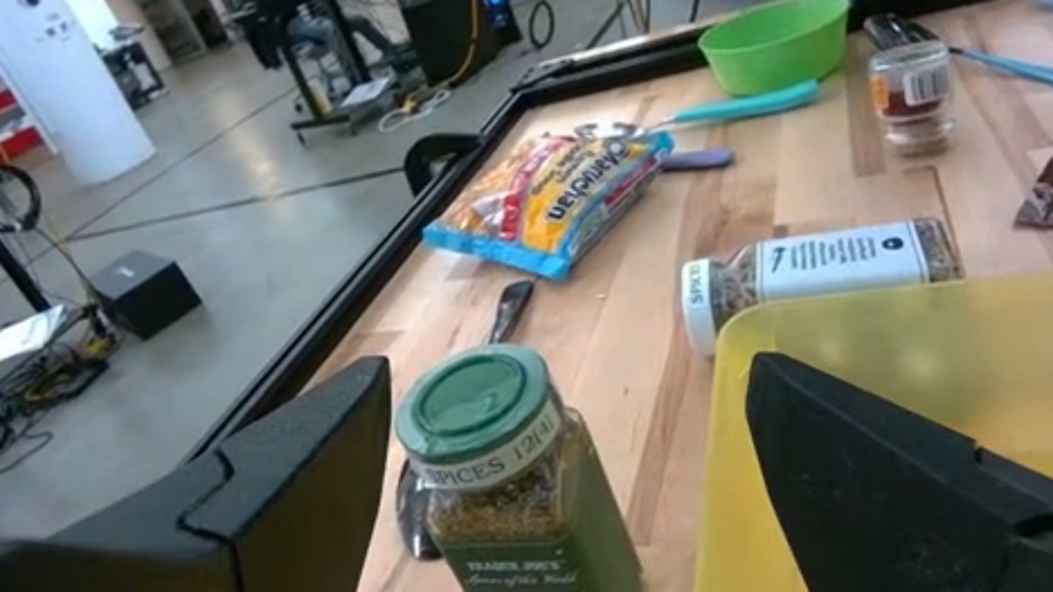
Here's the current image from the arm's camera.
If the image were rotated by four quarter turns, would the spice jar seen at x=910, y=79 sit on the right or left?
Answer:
Right.
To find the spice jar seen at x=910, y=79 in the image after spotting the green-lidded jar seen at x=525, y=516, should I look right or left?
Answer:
Right.
